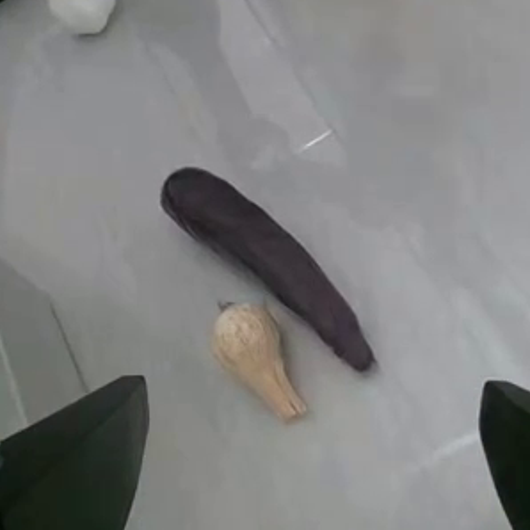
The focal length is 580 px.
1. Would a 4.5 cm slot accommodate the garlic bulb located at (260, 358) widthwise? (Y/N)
Y
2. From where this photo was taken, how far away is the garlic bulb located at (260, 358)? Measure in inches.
The depth is 11.4 in.
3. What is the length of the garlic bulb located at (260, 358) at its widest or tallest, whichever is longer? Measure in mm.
Roughly 59 mm.
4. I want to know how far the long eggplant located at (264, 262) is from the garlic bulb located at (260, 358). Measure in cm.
About 5.3 cm apart.
